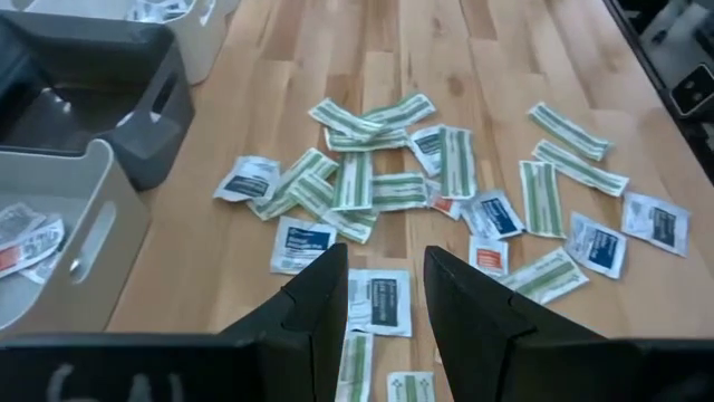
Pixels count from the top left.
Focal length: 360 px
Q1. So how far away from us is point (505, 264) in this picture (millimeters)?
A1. 305

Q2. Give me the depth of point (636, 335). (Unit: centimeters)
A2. 27.9

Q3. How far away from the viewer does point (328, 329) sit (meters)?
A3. 0.070

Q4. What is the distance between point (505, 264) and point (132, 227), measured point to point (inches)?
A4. 12.0

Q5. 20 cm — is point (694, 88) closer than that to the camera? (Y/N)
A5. N.

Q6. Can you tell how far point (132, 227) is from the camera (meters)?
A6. 0.282

